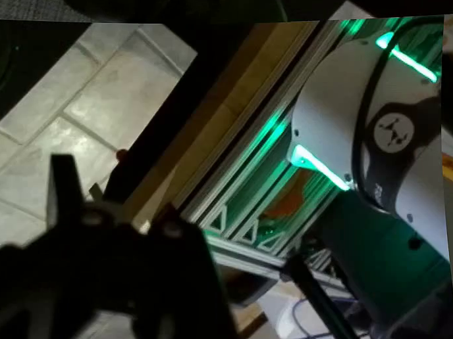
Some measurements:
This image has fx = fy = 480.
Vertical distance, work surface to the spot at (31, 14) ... 0.0 inches
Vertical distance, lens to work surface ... 13.3 inches
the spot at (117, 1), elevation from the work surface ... 3.4 inches
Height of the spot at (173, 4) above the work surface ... 4.0 inches
